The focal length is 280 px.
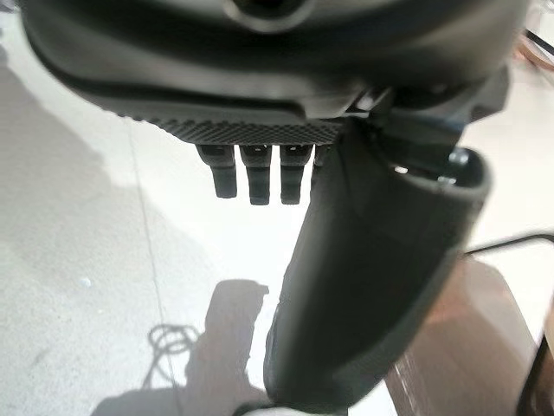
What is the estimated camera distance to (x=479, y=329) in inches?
21.78

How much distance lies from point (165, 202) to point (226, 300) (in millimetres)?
253

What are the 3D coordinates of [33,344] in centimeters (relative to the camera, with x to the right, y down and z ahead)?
(-40.7, 22.7, 45.0)

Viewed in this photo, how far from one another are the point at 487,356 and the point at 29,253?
88.7 centimetres

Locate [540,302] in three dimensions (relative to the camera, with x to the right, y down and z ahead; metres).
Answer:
(0.558, 0.212, 0.597)

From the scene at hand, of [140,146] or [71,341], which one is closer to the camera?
[71,341]

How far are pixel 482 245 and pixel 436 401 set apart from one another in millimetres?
346

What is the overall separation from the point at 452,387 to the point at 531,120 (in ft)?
2.87

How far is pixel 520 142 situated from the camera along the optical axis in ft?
2.71

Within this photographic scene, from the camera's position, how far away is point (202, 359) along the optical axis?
46.9cm

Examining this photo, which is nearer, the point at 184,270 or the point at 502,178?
the point at 184,270

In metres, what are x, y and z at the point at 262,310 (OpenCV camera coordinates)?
(-0.039, 0.197, 0.520)

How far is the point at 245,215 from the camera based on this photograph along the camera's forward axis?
0.62m

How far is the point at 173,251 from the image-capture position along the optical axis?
55.5 cm

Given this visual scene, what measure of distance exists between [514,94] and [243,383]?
3.905 ft

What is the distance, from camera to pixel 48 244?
0.53 meters

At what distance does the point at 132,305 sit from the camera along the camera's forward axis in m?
0.50

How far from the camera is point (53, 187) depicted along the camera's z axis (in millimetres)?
590

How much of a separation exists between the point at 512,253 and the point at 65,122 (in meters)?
1.13

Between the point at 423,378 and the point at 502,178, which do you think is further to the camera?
the point at 502,178

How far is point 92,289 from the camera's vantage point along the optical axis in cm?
50.1
